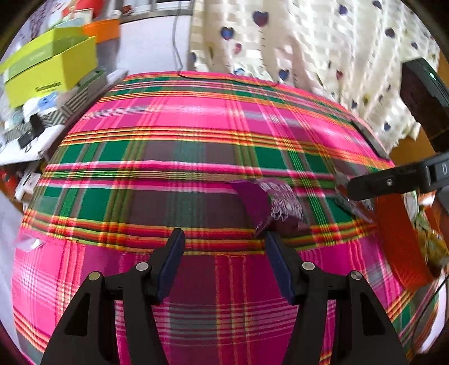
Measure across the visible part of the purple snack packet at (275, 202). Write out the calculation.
Physical size ≈ 4.3 cm
Edge pixels: (249, 215), (294, 194)
Apparent size = √((294 − 249)² + (215 − 194)²) = 50 px
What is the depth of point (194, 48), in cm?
42.2
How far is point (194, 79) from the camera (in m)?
0.360
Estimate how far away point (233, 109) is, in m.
0.274
